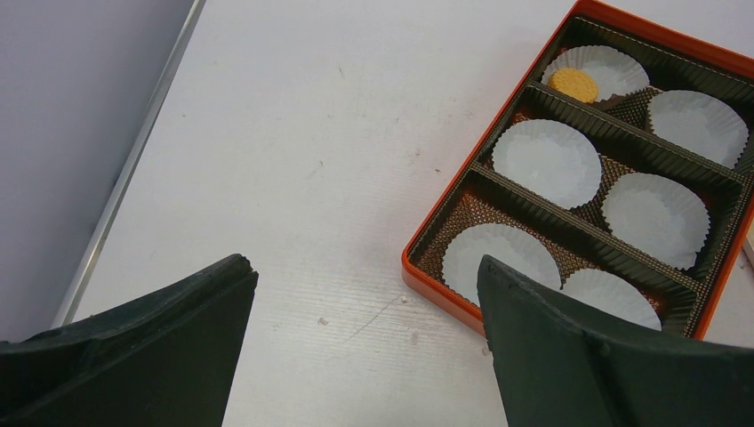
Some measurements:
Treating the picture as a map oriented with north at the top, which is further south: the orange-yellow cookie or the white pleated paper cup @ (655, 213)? the white pleated paper cup
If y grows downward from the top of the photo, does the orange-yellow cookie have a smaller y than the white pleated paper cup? yes
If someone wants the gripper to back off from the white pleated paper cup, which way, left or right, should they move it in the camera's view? left
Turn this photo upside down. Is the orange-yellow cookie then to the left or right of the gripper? left
